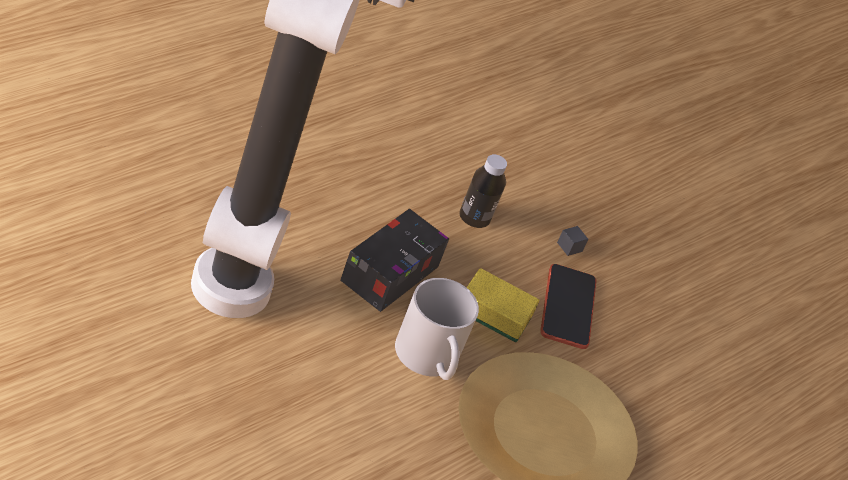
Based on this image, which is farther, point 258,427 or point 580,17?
point 580,17

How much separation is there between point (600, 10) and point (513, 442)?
40.35 inches

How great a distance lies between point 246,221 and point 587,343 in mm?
532

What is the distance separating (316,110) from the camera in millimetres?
2479

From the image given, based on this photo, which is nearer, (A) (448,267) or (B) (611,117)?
(A) (448,267)

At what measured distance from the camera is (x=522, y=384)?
7.183 ft

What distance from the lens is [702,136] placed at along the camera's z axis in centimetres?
269.1

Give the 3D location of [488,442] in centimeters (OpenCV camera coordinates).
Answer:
(8.3, 26.2, 209.8)

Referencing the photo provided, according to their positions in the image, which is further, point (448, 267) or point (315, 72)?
point (448, 267)

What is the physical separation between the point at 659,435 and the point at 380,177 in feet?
1.857

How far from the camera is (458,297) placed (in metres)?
2.170

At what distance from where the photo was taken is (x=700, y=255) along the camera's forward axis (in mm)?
2481

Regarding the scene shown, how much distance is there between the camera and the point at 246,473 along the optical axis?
6.484ft

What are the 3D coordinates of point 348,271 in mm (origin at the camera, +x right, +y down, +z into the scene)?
(-103, 43, 2222)

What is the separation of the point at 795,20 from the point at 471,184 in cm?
96.1

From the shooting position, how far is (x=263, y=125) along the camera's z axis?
1.968 m

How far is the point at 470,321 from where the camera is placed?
2155mm

